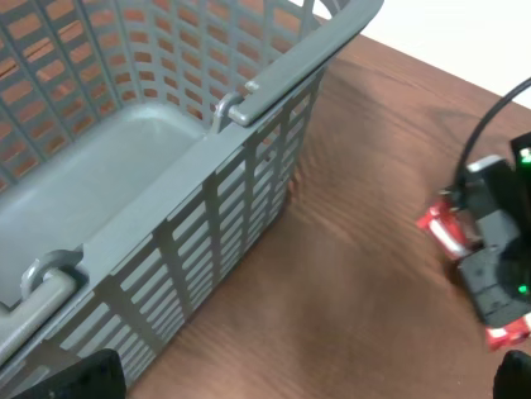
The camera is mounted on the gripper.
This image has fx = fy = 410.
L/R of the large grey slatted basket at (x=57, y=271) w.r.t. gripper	left
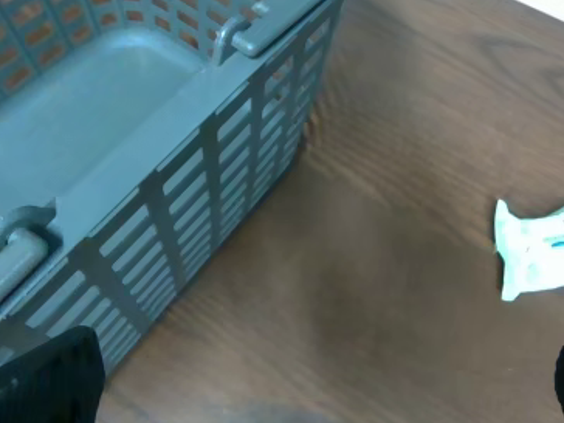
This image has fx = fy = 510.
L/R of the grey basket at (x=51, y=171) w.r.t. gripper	left
